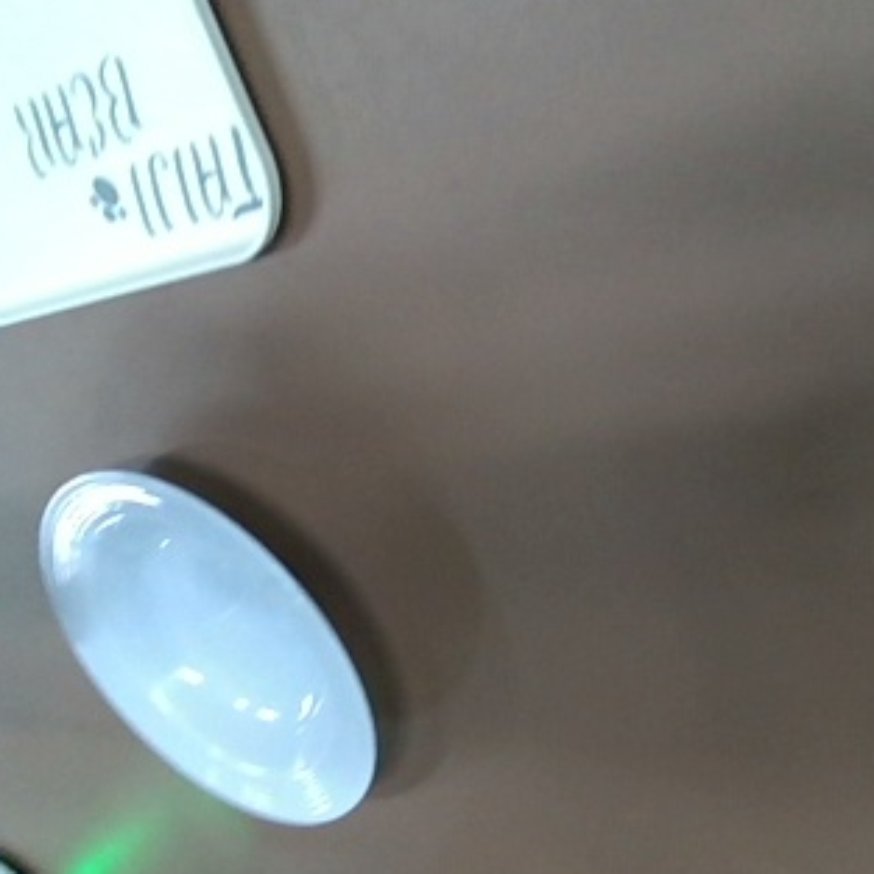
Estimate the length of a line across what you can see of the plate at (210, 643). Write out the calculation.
Real size ≈ 21.6 cm
Edges: (55, 494), (361, 800)
Size in pixels = √((361 − 55)² + (800 − 494)²) = 433 px
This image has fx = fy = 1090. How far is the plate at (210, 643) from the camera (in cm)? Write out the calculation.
Distance = focal length × real size / size in pixels = 1090 × 21.6 / 433 = 54.4 cm
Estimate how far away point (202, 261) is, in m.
0.444
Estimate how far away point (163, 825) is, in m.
0.776
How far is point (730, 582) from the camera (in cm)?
40.7
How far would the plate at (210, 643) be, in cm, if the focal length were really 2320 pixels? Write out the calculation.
Distance = focal length × real size / size in pixels = 2320 × 21.6 / 433 = 115.7 cm
